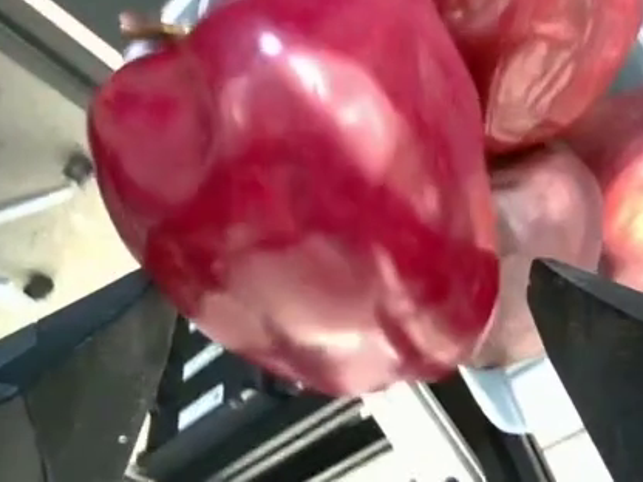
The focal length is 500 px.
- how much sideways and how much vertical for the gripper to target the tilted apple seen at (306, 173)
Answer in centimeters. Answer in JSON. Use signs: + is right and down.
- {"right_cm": -1.2, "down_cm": -3.3}
